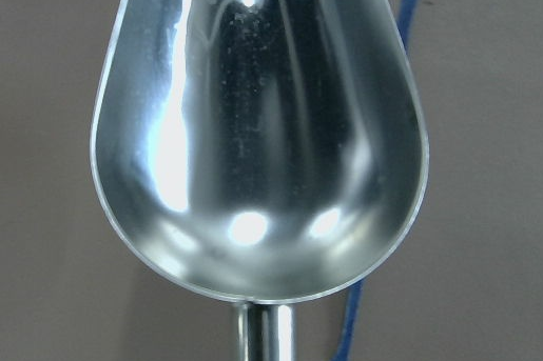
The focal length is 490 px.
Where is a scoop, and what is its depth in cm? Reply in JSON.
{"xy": [259, 142], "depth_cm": 14.5}
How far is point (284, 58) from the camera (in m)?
0.151
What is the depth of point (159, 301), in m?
0.305
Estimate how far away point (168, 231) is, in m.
0.136
